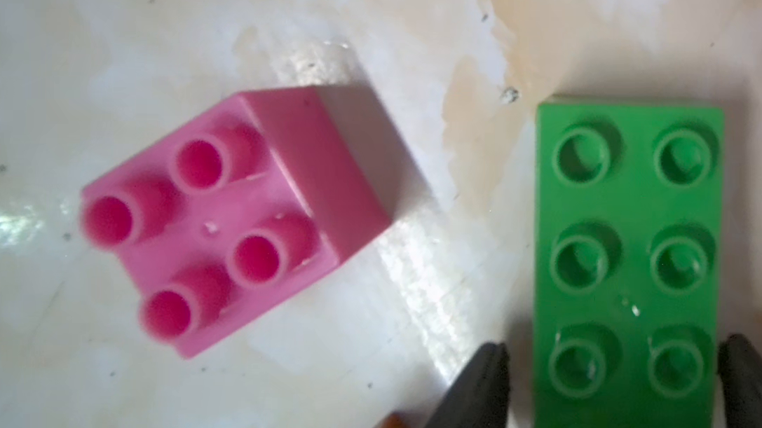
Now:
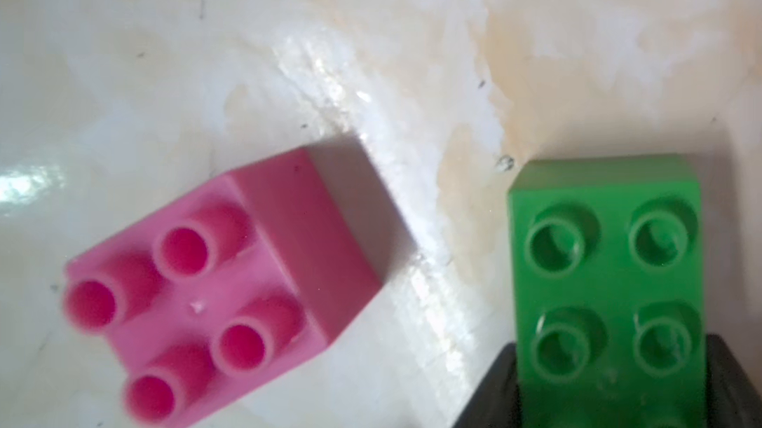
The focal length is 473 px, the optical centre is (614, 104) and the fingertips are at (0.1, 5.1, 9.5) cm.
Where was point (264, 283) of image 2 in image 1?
[277, 201]
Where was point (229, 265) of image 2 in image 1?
[242, 184]
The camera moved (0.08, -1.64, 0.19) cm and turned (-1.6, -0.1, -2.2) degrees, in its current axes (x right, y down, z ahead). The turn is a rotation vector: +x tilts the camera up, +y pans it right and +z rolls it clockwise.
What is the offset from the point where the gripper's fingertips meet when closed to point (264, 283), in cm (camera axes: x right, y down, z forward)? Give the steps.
Same point in image 1: (277, 201)
Lens distortion: small
With the camera's turn undone = (277, 201) rotated by (1.6, 0.1, 2.2) degrees = (277, 174)
Parallax in y = 174 - 283 = -109 px
Pixels from centre = 174 - 104 = 70 px
Depth = (focal length * move down - pixels from centre * move ahead) / parallax = (473 * (-1.64) - 70 * 0.19) / (-109) = (-775.72 - 13.3) / (-109) = -789.02 / (-109) = 7.2 cm
Right of the camera = (x - centre x) * depth / focal length = (264 - 614) * 7.2 / 473 = -5.3 cm
Down from the camera = (y - centre y) * depth / focal length = (283 - 104) * 7.2 / 473 = 2.7 cm
From the fingertips = (right, down, depth) - fingertips = (-5.3, 2.7, 7.2) - (0.1, 5.1, 9.5) = (-5.4, -2.4, -2.3) cm
Between the fingers? no
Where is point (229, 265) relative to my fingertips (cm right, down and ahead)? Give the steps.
Same point in image 1: (242, 184)
Lens distortion: small
With the camera's turn undone = (242, 184) rotated by (1.6, 0.1, 2.2) degrees = (242, 156)
Parallax in y = 156 - 265 = -109 px
Pixels from centre = 156 - 104 = 52 px
Depth = (focal length * move down - pixels from centre * move ahead) / parallax = (473 * (-1.64) - 52 * 0.19) / (-109) = (-775.72 - 9.88) / (-109) = -785.6 / (-109) = 7.2 cm
Right of the camera ~ -5.9 cm
Down from the camera ~ 2.3 cm
From the fingertips = (right, down, depth) - fingertips = (-5.9, 2.3, 7.2) - (0.1, 5.1, 9.5) = (-6.0, -2.8, -2.3) cm
Between the fingers? no
